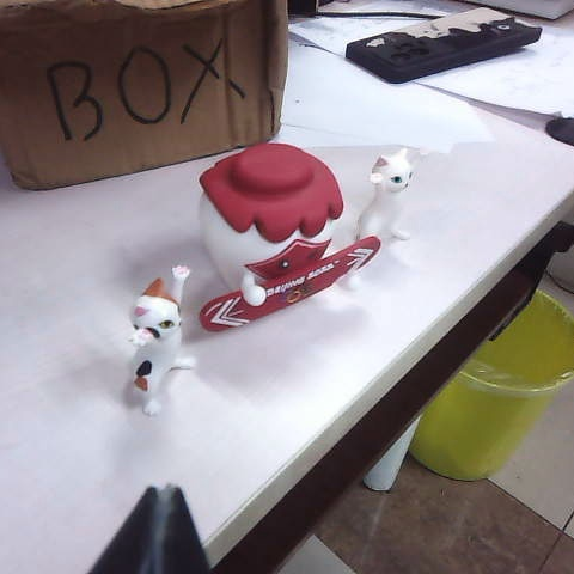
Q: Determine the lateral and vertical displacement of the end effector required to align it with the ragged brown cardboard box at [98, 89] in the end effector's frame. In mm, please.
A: left 66 millimeters / up 25 millimeters
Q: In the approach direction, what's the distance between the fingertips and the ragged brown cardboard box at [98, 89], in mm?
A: around 281 millimeters
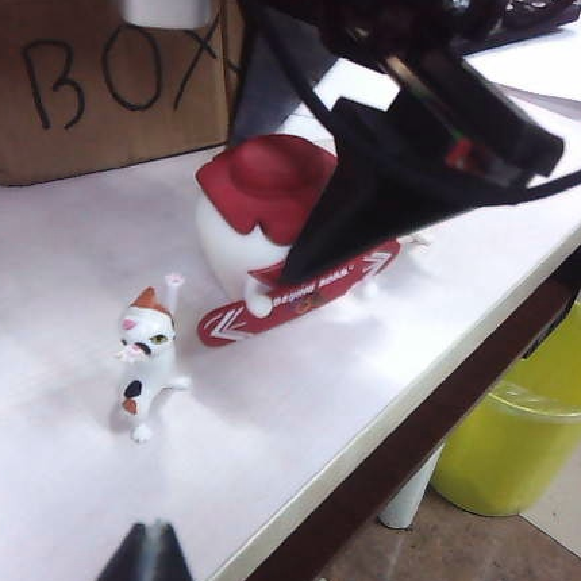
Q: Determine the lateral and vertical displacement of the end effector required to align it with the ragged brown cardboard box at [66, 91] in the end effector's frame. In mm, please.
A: left 74 millimeters / up 17 millimeters
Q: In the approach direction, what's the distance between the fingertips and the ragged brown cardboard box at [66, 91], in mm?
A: around 280 millimeters
